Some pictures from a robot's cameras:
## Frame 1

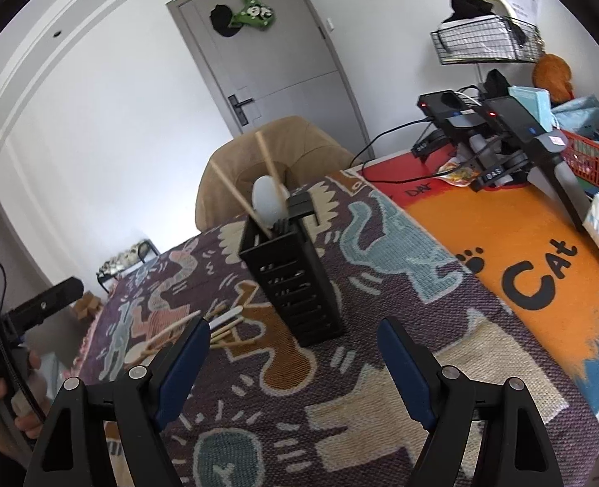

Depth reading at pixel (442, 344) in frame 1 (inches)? 6.9 inches
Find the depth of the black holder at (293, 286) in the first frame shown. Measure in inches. 7.7 inches
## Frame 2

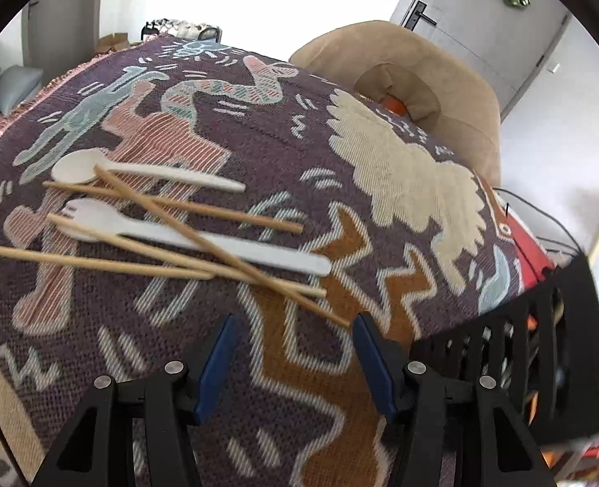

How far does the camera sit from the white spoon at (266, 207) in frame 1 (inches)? 8.8 inches
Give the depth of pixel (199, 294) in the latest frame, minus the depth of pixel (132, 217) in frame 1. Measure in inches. -63.8 inches
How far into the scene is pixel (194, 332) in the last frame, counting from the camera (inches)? 4.5 inches
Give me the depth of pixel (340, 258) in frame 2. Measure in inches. 6.5 inches
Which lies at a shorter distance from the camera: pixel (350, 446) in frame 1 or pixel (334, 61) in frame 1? pixel (350, 446) in frame 1
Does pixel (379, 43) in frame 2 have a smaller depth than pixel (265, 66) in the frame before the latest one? yes
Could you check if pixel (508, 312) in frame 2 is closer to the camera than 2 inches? no
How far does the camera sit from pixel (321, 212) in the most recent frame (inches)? 7.1 inches
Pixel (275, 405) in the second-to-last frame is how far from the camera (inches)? 7.5 inches
